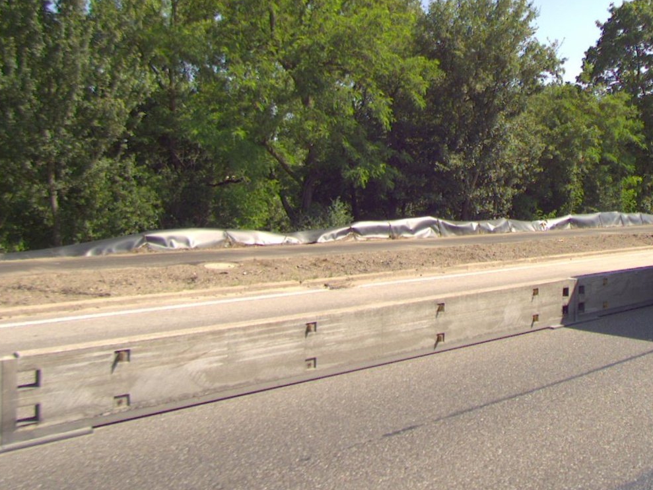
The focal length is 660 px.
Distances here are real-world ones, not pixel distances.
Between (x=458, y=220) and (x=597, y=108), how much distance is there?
7062 millimetres

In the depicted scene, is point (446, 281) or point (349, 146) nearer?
point (446, 281)

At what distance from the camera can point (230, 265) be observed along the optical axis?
11346 millimetres

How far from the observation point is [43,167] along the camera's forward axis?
15691 millimetres

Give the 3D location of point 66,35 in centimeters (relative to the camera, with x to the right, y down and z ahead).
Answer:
(-543, -424, 1400)

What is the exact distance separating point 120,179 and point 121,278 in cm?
820

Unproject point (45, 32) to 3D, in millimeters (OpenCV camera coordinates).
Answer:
(-6345, -4665, 15176)

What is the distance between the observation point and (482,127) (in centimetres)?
2220

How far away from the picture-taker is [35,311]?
8442 millimetres

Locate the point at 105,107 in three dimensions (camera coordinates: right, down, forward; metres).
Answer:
(-4.83, -2.93, 14.77)

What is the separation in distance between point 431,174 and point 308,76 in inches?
255

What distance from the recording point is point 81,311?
8.53 m

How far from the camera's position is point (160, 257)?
12.3m

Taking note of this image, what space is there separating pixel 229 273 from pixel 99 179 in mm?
6072

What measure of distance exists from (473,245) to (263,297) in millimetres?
7231

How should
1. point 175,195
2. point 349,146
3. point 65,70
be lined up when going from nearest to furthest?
point 65,70 < point 175,195 < point 349,146

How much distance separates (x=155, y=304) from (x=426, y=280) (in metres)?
4.54

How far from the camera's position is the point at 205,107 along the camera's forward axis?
828 inches

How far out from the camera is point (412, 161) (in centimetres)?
2203

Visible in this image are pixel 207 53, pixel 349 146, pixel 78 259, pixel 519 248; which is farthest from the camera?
pixel 349 146

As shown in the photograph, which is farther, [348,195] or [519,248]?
[348,195]

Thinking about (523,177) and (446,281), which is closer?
(446,281)

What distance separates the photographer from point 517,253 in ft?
47.8
